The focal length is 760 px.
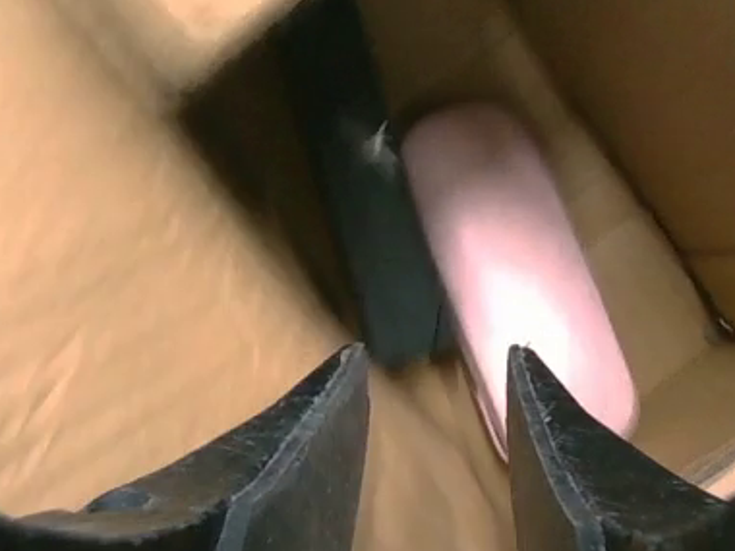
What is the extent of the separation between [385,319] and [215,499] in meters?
0.216

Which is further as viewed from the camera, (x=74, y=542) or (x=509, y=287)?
(x=509, y=287)

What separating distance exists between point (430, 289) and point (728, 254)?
4.86 inches

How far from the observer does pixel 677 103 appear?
0.267 metres

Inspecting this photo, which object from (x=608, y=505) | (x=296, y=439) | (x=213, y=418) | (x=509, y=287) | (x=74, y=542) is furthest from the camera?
(x=509, y=287)

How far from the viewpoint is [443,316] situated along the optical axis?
301 millimetres

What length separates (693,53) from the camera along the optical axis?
24.4 cm

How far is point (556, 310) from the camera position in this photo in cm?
28.5

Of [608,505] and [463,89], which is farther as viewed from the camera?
[463,89]

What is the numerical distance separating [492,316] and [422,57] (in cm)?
12.0

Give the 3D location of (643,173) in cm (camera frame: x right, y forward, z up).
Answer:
(11.8, 31.5, 4.4)

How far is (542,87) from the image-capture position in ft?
1.083

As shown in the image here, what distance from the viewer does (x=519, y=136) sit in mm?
304

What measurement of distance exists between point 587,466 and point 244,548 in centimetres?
3.8

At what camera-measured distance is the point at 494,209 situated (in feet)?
0.946

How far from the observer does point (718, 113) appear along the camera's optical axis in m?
0.250

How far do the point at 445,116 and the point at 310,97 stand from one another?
54mm

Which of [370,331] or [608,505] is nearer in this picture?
[608,505]

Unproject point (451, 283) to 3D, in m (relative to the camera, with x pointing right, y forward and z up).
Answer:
(0.033, 0.293, -0.003)

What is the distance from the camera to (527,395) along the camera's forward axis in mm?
113

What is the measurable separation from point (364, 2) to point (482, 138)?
84mm

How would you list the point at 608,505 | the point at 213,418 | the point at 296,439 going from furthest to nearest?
the point at 213,418, the point at 296,439, the point at 608,505

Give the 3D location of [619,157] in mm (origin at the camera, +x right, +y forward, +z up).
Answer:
(112, 325, 52)
